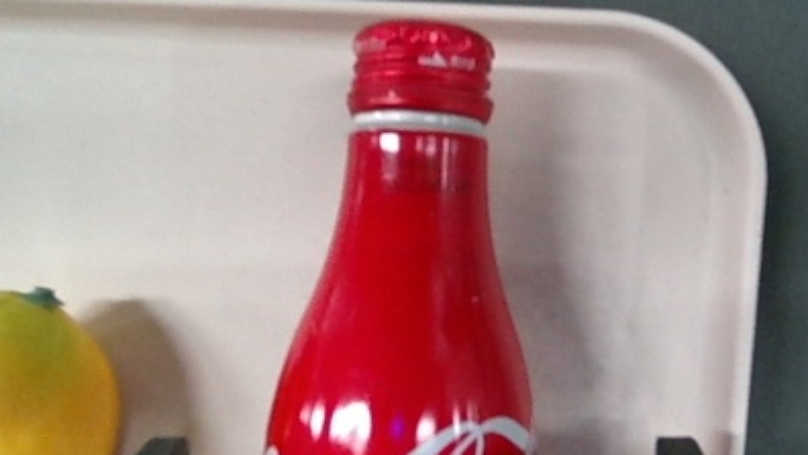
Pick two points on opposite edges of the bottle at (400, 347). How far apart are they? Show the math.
True size: about 4.4 cm
Opposite edges: (292, 344), (521, 352)
Apparent size = sqrt((521 - 292)^2 + (352 - 344)^2) = 229 px
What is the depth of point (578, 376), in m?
0.179
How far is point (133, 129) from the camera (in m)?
0.203
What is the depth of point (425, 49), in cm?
14.7
